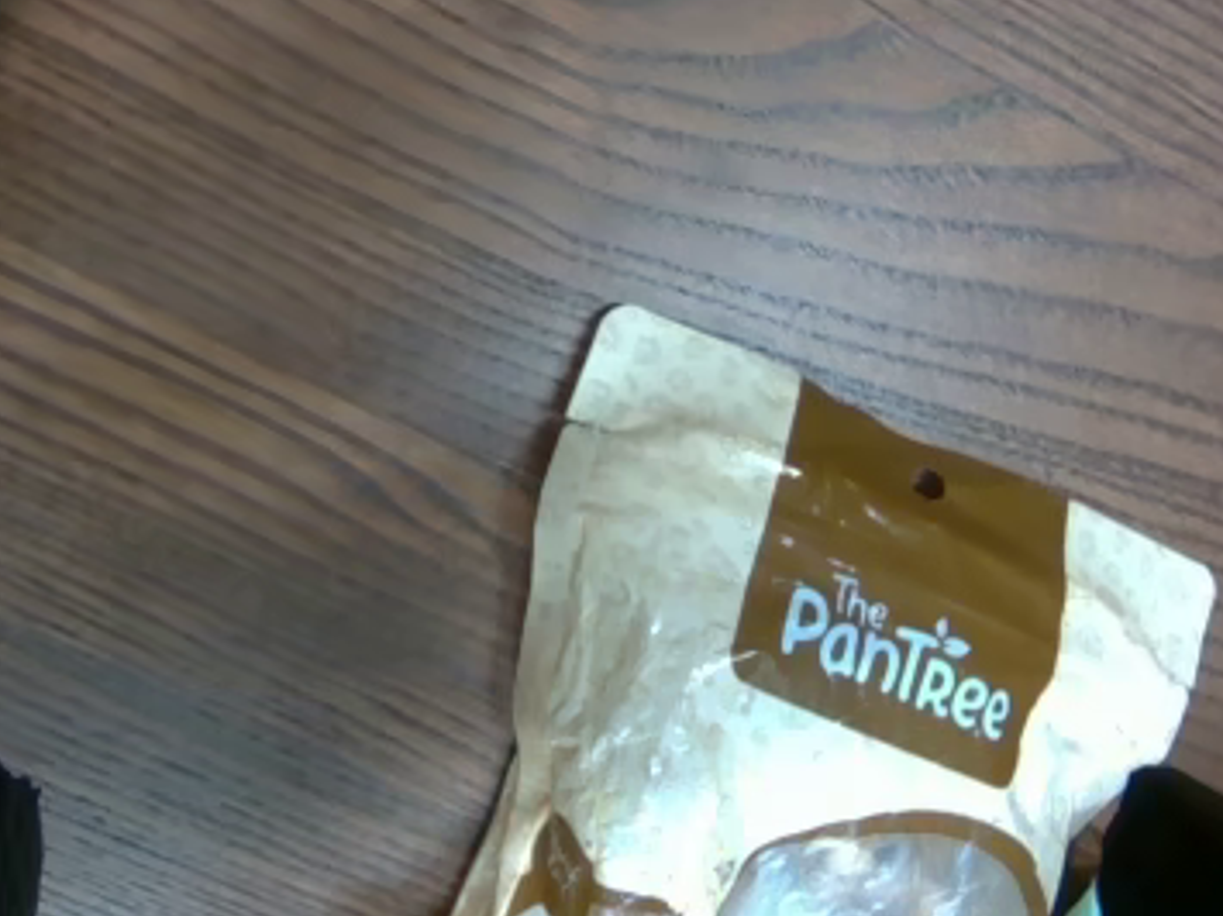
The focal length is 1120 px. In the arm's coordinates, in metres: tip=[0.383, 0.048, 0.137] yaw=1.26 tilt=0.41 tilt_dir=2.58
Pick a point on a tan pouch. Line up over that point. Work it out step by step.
Tan pouch: pixel (862, 645)
Going straight down, the gripper lands at: (476, 543)
Offset right in the picture ≈ 0.074 m
Offset up in the picture ≈ -0.016 m
Picture right, in the arm's axes = (cos(yaw), sin(yaw)) = (cos(1.26), sin(1.26)) = (0.306, 0.952)
Picture up, in the arm's axes = (-sin(yaw), cos(yaw)) = (-0.952, 0.306)
Move = offset right × picture right + offset up × picture up = 0.074 × (0.306, 0.952) + (-0.016) × (-0.952, 0.306) = (0.038, 0.066) m
Target = tip + move = (0.383, 0.048) + (0.038, 0.066) = (0.421, 0.114) m
Distance to move = √(0.038² + 0.066²) = 0.076 m
Lined up before moving (within 0.02 m)? 0.076 ≥ 0.02, so no
